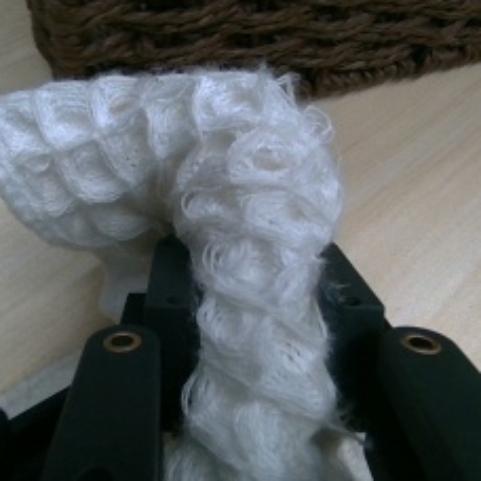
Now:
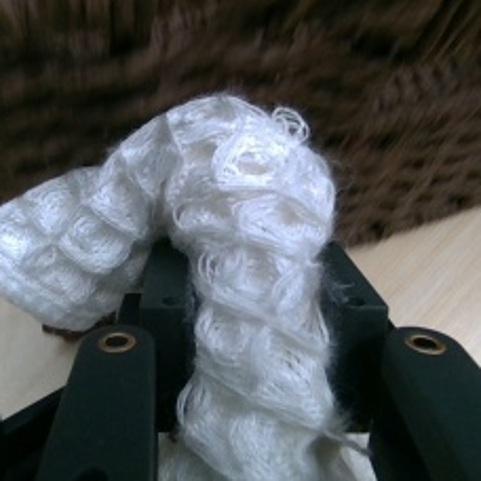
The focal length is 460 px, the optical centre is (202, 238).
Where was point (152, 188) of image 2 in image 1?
moved
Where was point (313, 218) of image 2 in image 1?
moved
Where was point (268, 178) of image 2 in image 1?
moved
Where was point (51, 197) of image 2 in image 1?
moved
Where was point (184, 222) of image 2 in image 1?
moved
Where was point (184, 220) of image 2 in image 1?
moved
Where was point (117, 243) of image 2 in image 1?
moved
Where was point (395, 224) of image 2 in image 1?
[434, 52]
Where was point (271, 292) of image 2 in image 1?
moved
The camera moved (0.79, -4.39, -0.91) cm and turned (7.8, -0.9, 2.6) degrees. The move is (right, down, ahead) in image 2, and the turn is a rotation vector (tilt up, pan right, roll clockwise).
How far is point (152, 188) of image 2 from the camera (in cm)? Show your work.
Match in image 1: it moved, so can't triangulate
Depth by eye ≈ 7.8 cm
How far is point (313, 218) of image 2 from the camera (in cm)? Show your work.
Match in image 1: it moved, so can't triangulate
Depth by eye ≈ 7.4 cm
